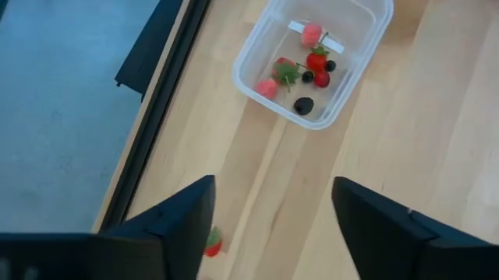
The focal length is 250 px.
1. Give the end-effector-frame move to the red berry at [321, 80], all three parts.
8.5 centimetres to the right, 1.7 centimetres up and 25.9 centimetres forward
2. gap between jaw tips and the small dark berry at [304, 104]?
Roughly 25.1 centimetres
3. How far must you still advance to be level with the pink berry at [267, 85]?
Roughly 25.6 centimetres
